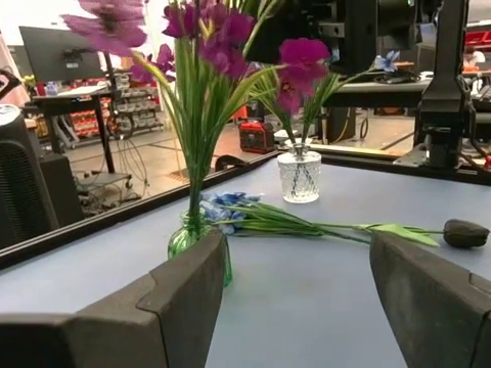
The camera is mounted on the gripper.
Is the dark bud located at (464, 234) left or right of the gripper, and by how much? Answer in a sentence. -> The left/right gap between the gripper fingers and the dark bud located at (464, 234) measures 21.3 centimeters to the right.
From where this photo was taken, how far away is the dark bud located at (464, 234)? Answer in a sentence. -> The camera's distance to the dark bud located at (464, 234) comes out to 37.7 centimeters.
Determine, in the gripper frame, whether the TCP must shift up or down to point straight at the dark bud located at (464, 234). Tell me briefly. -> Move the gripper down.
